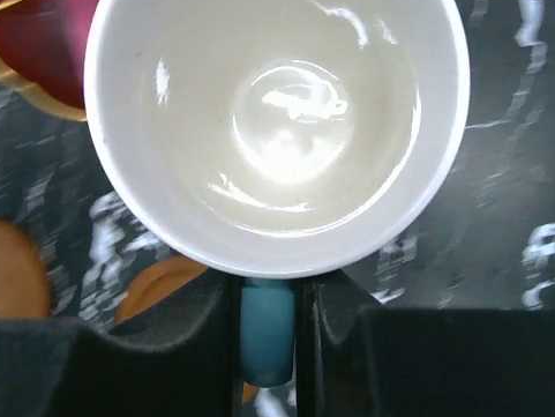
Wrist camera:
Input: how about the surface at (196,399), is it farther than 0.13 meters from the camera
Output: no
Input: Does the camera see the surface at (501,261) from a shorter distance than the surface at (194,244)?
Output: no
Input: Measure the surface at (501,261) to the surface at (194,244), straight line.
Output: approximately 0.230 meters
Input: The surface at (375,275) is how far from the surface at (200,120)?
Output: approximately 0.195 meters
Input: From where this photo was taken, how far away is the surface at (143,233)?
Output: approximately 0.322 meters
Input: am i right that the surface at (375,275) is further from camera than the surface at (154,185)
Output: yes
